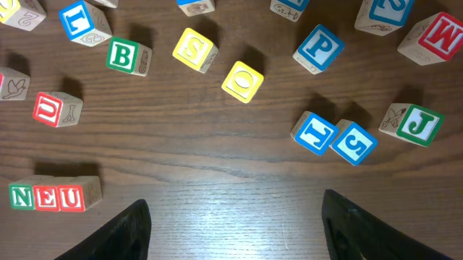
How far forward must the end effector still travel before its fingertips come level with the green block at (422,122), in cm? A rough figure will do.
The green block at (422,122): 11 cm.
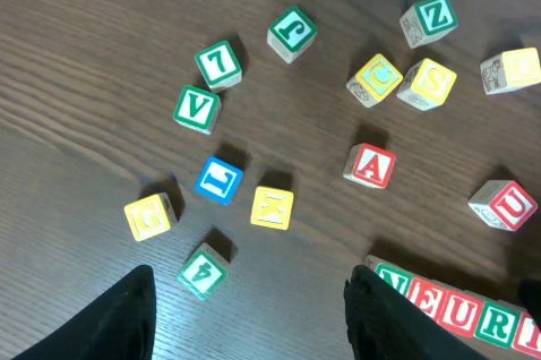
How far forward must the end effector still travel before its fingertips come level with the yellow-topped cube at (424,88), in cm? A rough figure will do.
The yellow-topped cube at (424,88): 22 cm.
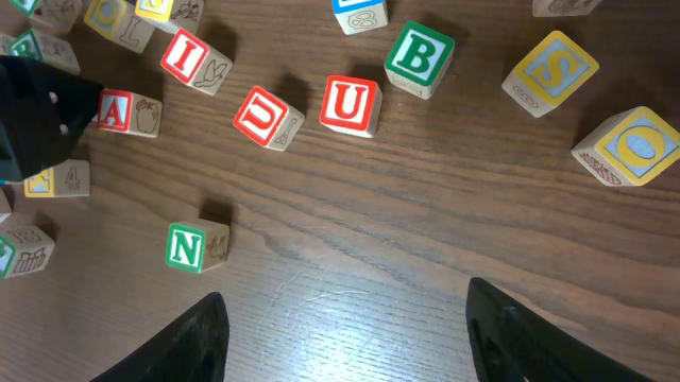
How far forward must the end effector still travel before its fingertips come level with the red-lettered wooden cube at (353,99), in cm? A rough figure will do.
The red-lettered wooden cube at (353,99): 14 cm.
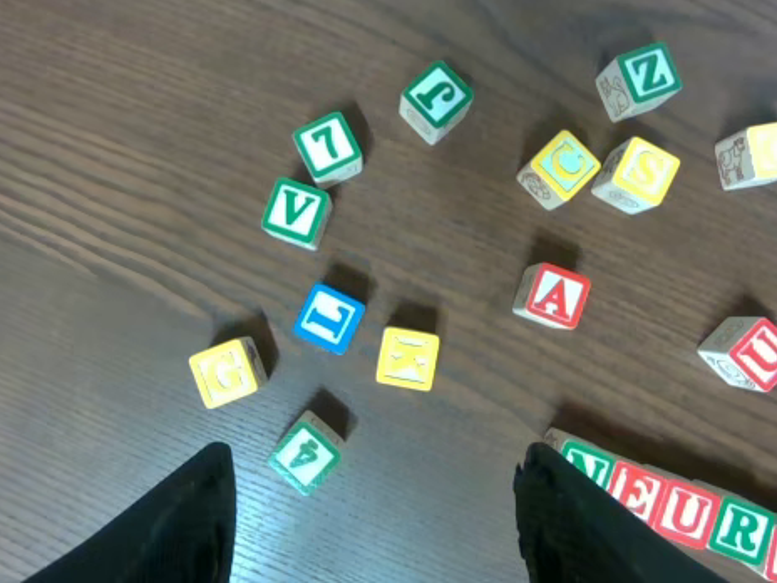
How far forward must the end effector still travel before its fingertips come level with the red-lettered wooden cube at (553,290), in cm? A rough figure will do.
The red-lettered wooden cube at (553,290): 19 cm.
